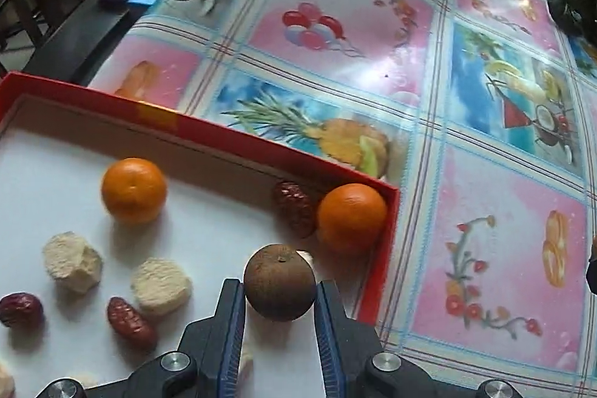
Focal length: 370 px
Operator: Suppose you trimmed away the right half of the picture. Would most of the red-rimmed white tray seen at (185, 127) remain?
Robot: yes
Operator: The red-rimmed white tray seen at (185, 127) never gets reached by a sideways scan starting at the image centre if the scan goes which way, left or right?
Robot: right
